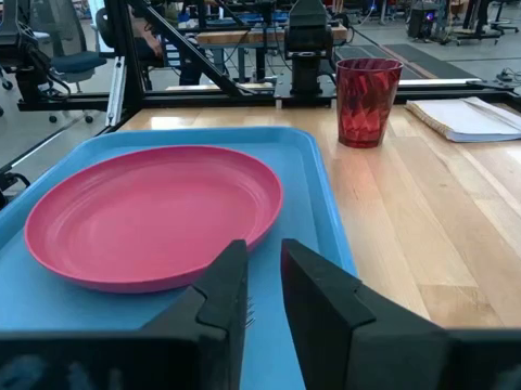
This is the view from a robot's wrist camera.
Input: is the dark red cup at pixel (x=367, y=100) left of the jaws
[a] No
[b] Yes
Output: a
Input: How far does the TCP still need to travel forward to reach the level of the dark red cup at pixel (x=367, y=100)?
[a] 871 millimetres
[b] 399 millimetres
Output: b
